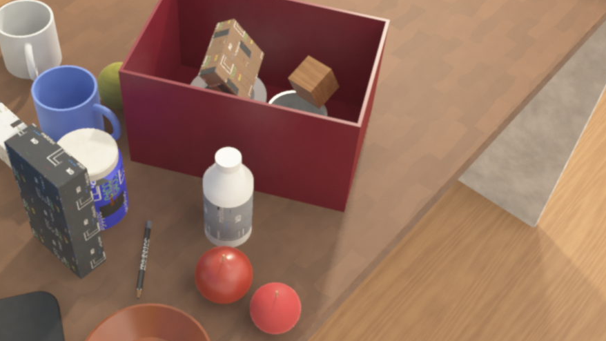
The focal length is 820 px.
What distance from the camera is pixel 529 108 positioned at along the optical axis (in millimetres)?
2003

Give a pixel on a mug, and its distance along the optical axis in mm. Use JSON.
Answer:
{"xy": [31, 47], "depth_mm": 1152}

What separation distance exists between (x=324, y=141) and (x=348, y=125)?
0.044m

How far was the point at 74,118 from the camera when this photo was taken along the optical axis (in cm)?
106.2

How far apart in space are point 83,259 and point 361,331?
3.745 feet

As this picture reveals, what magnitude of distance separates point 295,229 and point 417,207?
171 millimetres

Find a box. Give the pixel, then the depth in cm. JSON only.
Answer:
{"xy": [56, 199], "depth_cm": 88.6}

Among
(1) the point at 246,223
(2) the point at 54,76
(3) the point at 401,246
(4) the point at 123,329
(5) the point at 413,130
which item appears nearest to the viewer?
(4) the point at 123,329

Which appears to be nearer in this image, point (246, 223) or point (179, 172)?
point (246, 223)

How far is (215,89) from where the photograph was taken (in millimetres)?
1024

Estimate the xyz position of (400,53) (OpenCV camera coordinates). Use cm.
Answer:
(15.5, -18.5, 130.2)

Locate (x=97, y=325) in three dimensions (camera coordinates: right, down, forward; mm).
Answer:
(-234, 177, 939)

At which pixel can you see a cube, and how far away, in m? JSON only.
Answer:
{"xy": [313, 82], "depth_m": 1.054}

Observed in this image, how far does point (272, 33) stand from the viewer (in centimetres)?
115.2

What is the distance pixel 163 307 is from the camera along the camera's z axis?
3.149ft

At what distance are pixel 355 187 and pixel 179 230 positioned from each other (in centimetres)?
24.7

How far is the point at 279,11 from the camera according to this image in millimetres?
1119

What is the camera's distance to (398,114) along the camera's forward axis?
121.7cm

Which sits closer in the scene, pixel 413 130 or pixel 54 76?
pixel 54 76

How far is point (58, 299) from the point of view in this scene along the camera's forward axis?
983 millimetres
